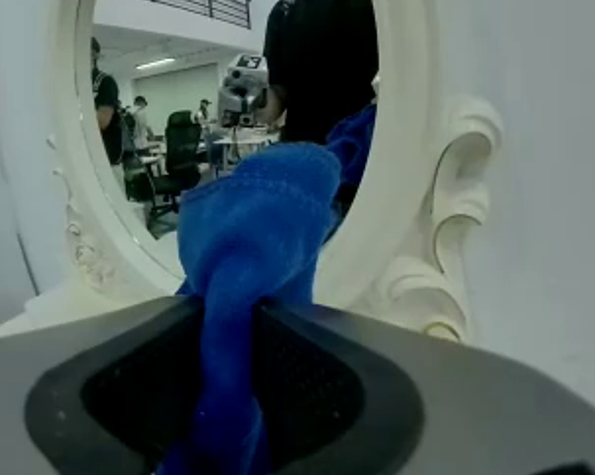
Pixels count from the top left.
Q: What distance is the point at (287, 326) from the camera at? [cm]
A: Looks like 9.4 cm.
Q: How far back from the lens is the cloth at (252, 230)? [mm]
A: I'd estimate 103 mm.
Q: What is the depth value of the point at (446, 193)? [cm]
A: About 22.0 cm from the camera.
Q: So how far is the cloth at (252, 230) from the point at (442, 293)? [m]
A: Straight line: 0.217 m.
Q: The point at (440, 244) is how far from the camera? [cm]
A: Approximately 24.3 cm.
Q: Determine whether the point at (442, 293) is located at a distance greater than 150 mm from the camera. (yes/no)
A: yes
